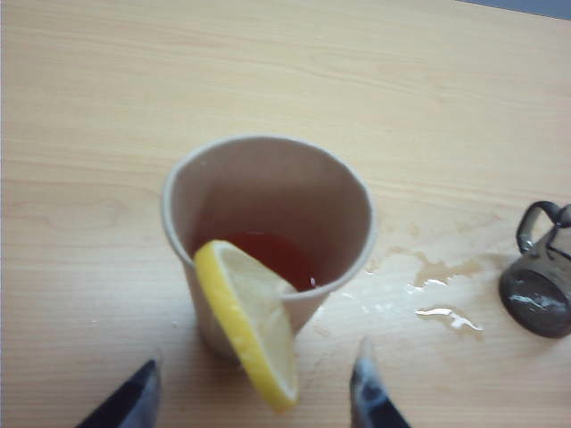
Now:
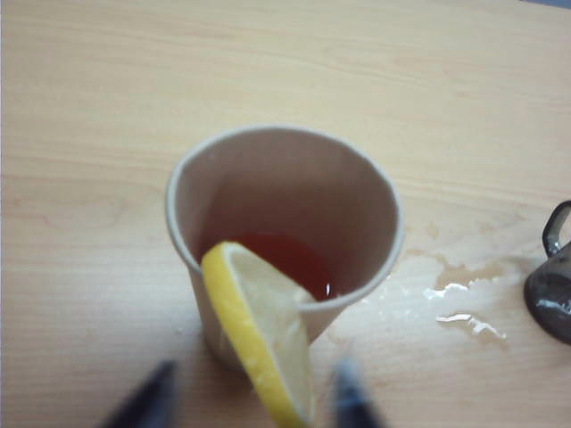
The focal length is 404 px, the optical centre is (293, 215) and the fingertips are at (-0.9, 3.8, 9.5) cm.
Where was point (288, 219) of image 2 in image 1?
[274, 220]
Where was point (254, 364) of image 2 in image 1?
[240, 343]
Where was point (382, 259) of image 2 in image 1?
[358, 255]
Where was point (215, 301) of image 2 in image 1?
[206, 290]
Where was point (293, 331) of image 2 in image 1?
[277, 316]
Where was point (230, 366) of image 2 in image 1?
[223, 354]
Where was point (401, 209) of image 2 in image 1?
[374, 209]
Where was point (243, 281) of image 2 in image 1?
[231, 273]
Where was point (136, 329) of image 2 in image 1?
[135, 322]
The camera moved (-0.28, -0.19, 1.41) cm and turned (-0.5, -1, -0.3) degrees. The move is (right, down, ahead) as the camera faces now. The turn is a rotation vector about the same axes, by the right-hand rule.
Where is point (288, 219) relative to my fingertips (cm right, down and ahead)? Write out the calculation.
In image 1: (274, 220)
Lens distortion: small
Corrected for the turn = (274, 220) rotated by (0.5, 1, 0.3) degrees = (281, 216)
Parallax in x = 281 − 288 = -7 px, too small to triangulate
Depth by eye ≈ 18.4 cm
Right of the camera = (x − centre x) × depth ÷ focal length = (288 − 293) × 18.4 ÷ 404 = -0.2 cm
Down from the camera = (y − centre y) × depth ÷ focal length = (219 − 215) × 18.4 ÷ 404 = 0.2 cm
From the fingertips = (right, down, depth) − fingertips = (-0.2, 0.2, 18.4) − (-0.9, 3.8, 9.5) = (0.7, -3.6, 8.9) cm
Between the fingers? no
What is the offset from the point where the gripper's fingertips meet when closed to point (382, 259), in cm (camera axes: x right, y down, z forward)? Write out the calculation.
In image 1: (358, 255)
Lens distortion: small
Corrected for the turn = (358, 255) rotated by (0.5, 1, 0.3) degrees = (365, 252)
Parallax in x = 365 − 382 = -17 px
Pixels from centre = 365 − 293 = 72 px
Depth = (focal length × move right − pixels from centre × move ahead) ÷ parallax = (404 × (-0.28) − 72 × 1.41) ÷ (-17) = (-113.12 − 101.52) ÷ (-17) = -214.64 ÷ (-17) = 12.6 cm
Right of the camera = (x − centre x) × depth ÷ focal length = (382 − 293) × 12.6 ÷ 404 = 2.8 cm
Down from the camera = (y − centre y) × depth ÷ focal length = (259 − 215) × 12.6 ÷ 404 = 1.4 cm
From the fingertips = (right, down, depth) − fingertips = (2.8, 1.4, 12.6) − (-0.9, 3.8, 9.5) = (3.7, -2.4, 3.1) cm
Between the fingers? no
